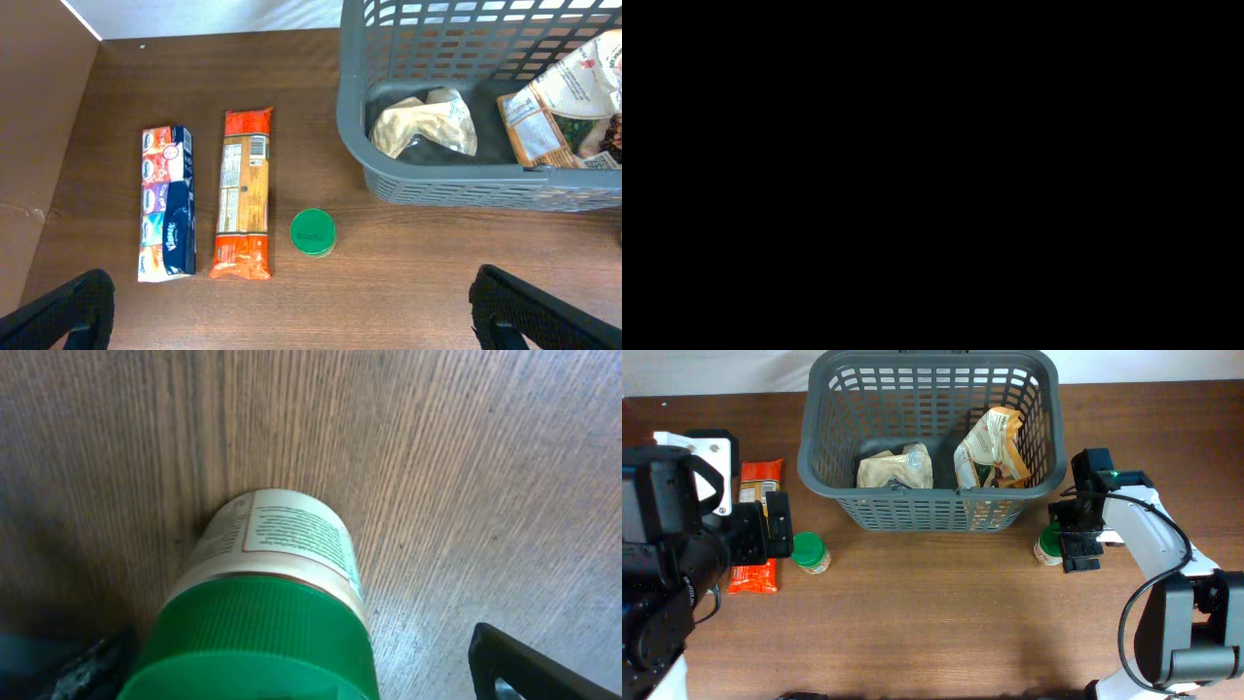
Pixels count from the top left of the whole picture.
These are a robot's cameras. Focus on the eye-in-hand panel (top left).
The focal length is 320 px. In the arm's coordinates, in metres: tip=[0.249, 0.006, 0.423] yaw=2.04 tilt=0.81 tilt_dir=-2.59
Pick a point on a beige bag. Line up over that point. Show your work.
Beige bag: pixel (423, 122)
Where the gripper would land: (335, 290)
Offset right in the image ≈ 0.144 m
Offset up in the image ≈ 0.247 m
Image right, in the arm's axes = (cos(yaw), sin(yaw)) = (cos(2.04), sin(2.04)) = (-0.452, 0.892)
Image up, in the arm's axes = (-sin(yaw), cos(yaw)) = (-0.892, -0.452)
Move = offset right * image right + offset up * image up = 0.144 * (-0.452, 0.892) + 0.247 * (-0.892, -0.452) = (-0.285, 0.017) m
Target = tip + move = (0.249, 0.006) + (-0.285, 0.017) = (-0.036, 0.023) m
Length of the move = sqrt((-0.285)^2 + 0.017^2) = 0.286 m
Lined up already (within 0.02 m)? 0.286 >= 0.02, so no
